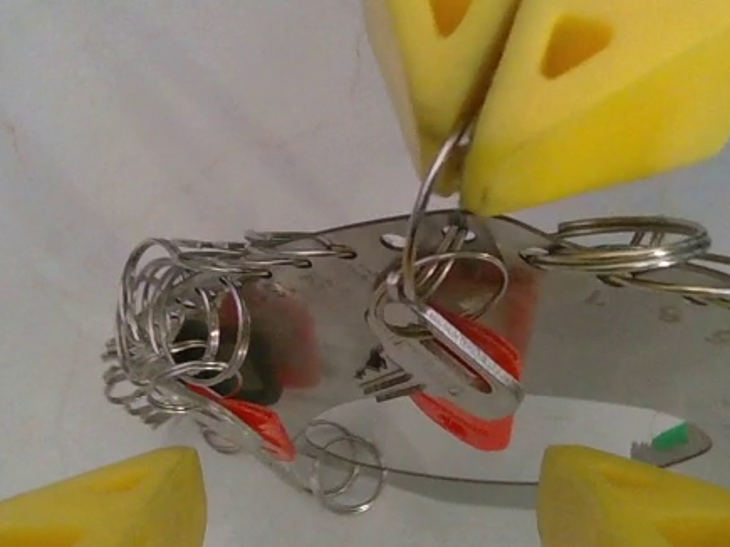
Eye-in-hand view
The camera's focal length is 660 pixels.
Measured from the camera, the farther of point (542,255) and point (712,108) is point (542,255).
Looking through the camera, point (685,356) is about 106 millimeters away.
Point (301,272) appears at a camera distance of 110 millimeters.
Between point (588,416) and point (428,111), the one that comes first in depth is point (428,111).
The 3D distance between point (301,272) and point (588,416) comes to 141 millimeters.
The Euclidean distance from point (428,111) to point (542,255) measures 39 millimeters.
The z-distance from the camera to point (593,188) is 71 millimeters.
